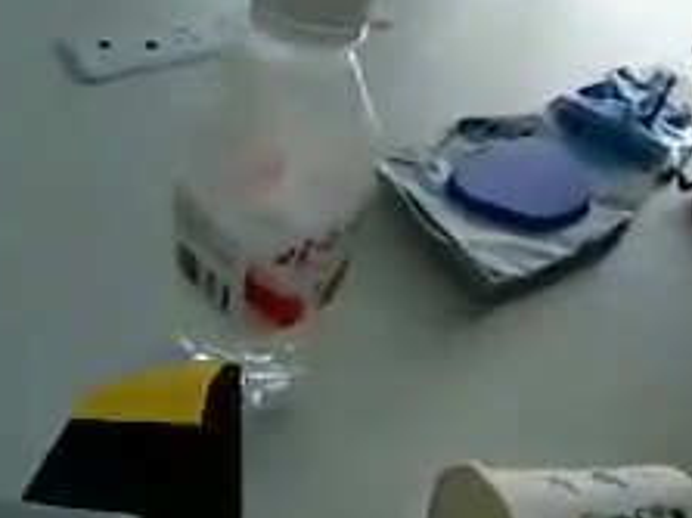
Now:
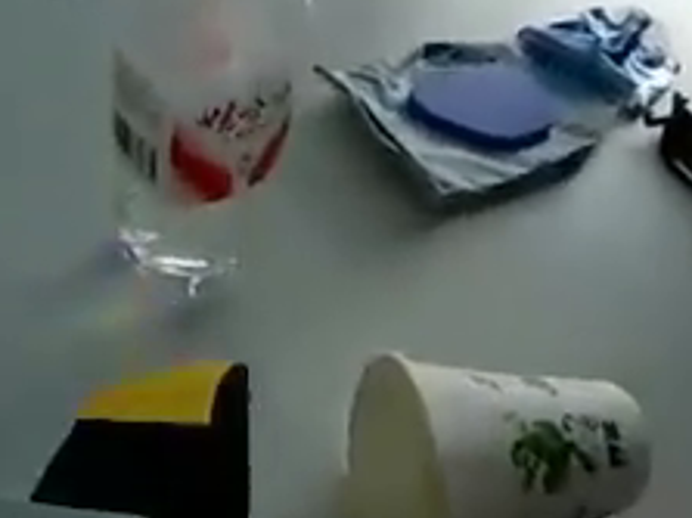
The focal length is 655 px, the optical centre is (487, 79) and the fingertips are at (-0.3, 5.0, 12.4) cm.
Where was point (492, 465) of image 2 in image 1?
out of view
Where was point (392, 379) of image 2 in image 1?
[472, 488]
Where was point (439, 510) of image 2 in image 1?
out of view
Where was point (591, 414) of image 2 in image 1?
[659, 502]
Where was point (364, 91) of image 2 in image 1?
[406, 177]
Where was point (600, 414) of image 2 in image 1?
[667, 501]
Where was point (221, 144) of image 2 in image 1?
[296, 276]
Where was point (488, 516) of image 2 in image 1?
out of view
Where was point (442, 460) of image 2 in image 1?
out of view
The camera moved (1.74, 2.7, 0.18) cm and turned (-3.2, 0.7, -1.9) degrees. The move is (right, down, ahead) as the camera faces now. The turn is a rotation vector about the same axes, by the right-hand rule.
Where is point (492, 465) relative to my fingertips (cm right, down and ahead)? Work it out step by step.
Same point in image 1: out of view, so can't triangulate
Depth ~ 15.3 cm
Right of the camera ~ 0.1 cm
Down from the camera ~ 10.3 cm
Offset = (right, down, depth) - fingertips = (0.1, 10.3, 15.3) - (-0.3, 5.0, 12.4) = (0.4, 5.3, 2.9) cm
Is that point where the fingertips would close? no
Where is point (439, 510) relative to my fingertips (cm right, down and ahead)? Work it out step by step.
Same point in image 1: out of view, so can't triangulate
Depth ~ 14.1 cm
Right of the camera ~ -1.2 cm
Down from the camera ~ 11.0 cm
Offset = (right, down, depth) - fingertips = (-1.2, 11.0, 14.1) - (-0.3, 5.0, 12.4) = (-0.9, 6.0, 1.7) cm
Is that point where the fingertips would close? no
